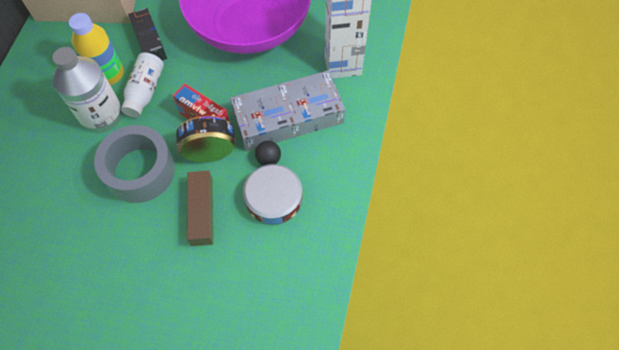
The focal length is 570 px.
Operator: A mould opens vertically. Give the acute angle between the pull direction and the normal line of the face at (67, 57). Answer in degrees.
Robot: about 0°
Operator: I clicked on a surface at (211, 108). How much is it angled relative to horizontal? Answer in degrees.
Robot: about 0°
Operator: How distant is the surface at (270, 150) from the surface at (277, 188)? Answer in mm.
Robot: about 61 mm
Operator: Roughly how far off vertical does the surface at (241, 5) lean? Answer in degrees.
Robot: about 90°
